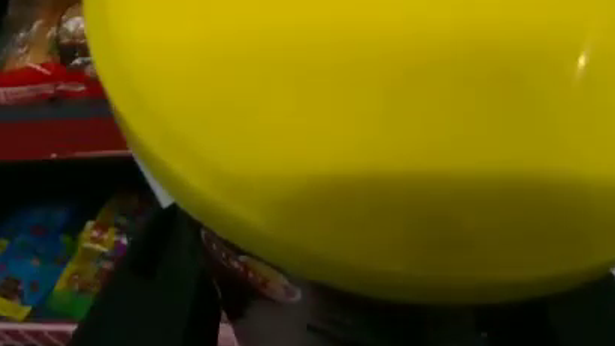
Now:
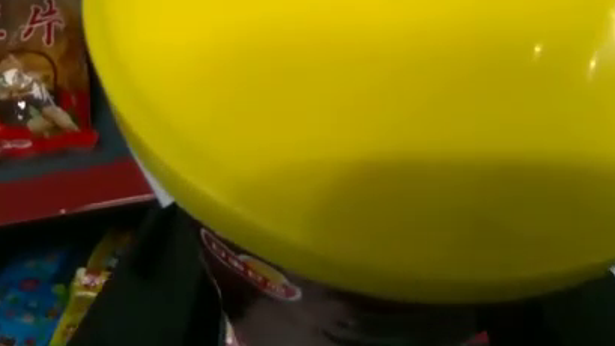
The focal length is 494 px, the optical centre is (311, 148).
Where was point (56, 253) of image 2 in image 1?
[67, 204]
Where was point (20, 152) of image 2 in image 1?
[73, 94]
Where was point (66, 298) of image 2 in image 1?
[73, 249]
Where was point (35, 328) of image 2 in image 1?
[41, 272]
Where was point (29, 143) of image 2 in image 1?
[82, 87]
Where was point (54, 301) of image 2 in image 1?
[62, 250]
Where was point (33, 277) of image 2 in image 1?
[43, 224]
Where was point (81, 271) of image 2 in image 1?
[90, 224]
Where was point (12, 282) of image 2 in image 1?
[22, 226]
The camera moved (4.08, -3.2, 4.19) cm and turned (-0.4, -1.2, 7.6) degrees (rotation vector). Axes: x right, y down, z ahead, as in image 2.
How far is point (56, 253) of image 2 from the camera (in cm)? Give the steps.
Same point in image 1: (67, 204)
Lens distortion: small
Corrected for the turn = (67, 204) rotated by (0.4, 1.2, -7.6) degrees = (89, 231)
Disparity in x = 89 - 56 = 33 px
Pixels from centre = 89 - 311 = -222 px
Depth = (focal length * move right - pixels from centre * move ahead) / disparity = (494 * 4.08 - (-222) * 4.19) / 33 = (2015.52 - (-930.18)) / 33 = 2945.7 / 33 = 89.3 cm
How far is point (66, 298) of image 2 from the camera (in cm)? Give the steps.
Same point in image 1: (73, 249)
Lens distortion: small
Corrected for the turn = (73, 249) rotated by (0.4, 1.2, -7.6) degrees = (101, 274)
Disparity in x = 101 - 66 = 35 px
Pixels from centre = 101 - 311 = -210 px
Depth = (focal length * move right - pixels from centre * move ahead) / disparity = (494 * 4.08 - (-210) * 4.19) / 35 = (2015.52 - (-879.9)) / 35 = 2895.42 / 35 = 82.7 cm
